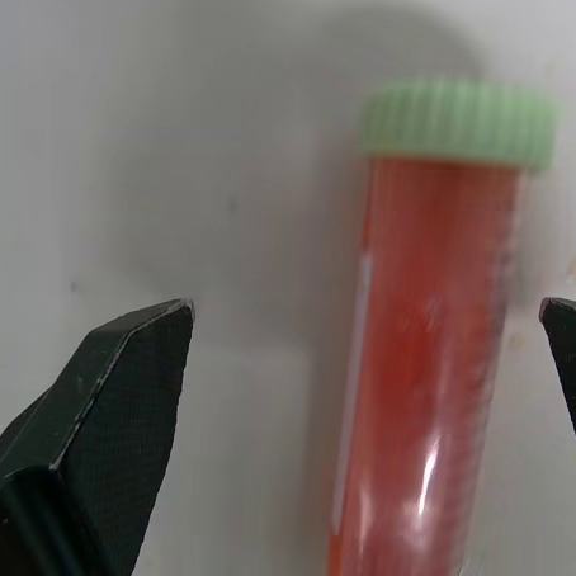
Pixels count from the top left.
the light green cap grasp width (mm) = 13
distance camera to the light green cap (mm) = 82
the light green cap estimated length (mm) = 36
